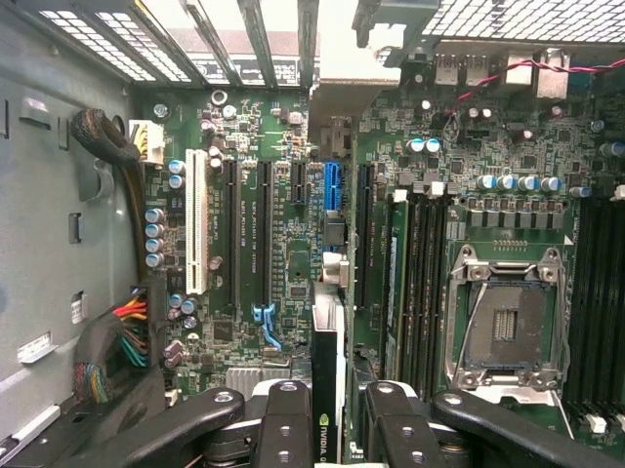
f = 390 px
- Give the pixel coordinates of the motherboard.
- 249,293
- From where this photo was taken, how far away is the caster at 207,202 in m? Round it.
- Can't see any caster
